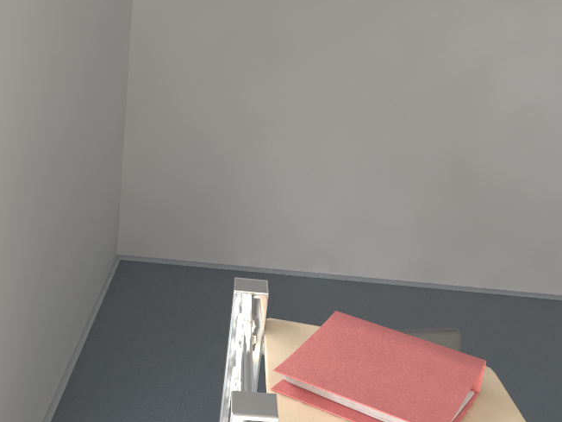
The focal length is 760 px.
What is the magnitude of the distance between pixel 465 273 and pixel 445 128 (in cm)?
120

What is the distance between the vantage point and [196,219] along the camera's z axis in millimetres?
5824

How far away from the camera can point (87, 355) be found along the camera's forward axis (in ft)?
14.4

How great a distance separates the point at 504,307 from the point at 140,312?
2.77m

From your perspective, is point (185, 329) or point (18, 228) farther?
point (185, 329)

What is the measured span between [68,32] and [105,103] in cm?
122

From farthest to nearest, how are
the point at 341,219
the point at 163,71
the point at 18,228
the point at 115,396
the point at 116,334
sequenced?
the point at 341,219 → the point at 163,71 → the point at 116,334 → the point at 115,396 → the point at 18,228

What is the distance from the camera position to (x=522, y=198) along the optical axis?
590cm

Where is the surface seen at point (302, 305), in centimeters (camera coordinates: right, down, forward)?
(15, 67, 543)

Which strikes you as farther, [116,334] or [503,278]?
[503,278]

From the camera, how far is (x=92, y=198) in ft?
14.8

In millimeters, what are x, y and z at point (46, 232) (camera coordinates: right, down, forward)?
(-1025, 94, 3366)

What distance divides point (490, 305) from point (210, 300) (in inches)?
85.7

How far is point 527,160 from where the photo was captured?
19.1 ft

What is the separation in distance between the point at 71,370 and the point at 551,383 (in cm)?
289

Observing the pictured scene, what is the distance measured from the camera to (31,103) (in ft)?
9.51

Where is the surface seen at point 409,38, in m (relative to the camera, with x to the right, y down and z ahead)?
(0.92, -1.24, 5.50)

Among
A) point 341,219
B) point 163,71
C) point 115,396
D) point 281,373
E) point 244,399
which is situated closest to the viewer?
point 244,399

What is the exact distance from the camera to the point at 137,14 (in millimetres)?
5362

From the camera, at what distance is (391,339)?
1.50m

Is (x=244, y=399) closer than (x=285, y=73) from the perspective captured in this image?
Yes

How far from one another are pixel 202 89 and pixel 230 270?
55.1 inches

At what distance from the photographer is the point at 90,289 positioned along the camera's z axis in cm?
477
